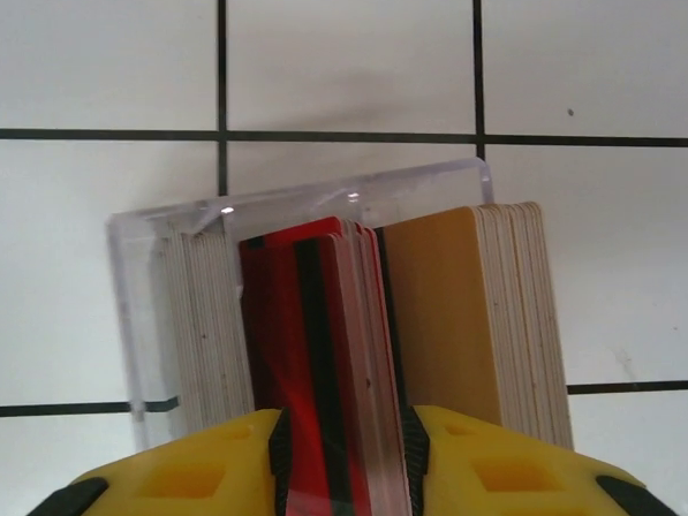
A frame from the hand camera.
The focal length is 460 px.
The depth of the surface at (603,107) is 185 millimetres.
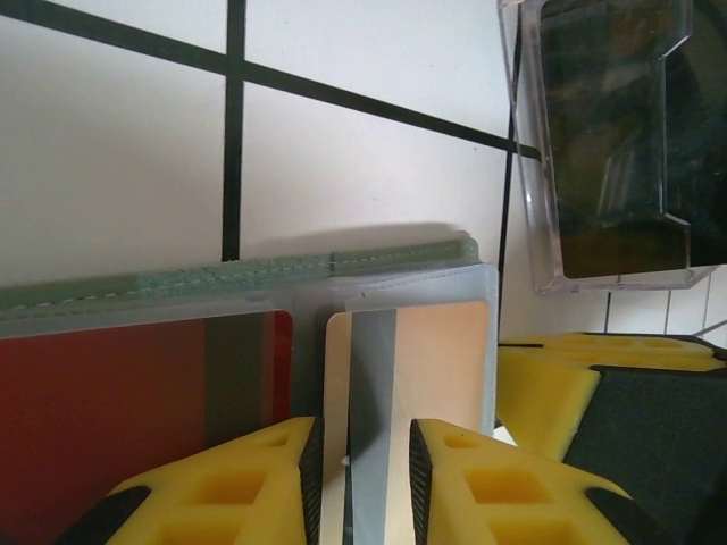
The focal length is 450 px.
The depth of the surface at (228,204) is 91 millimetres.
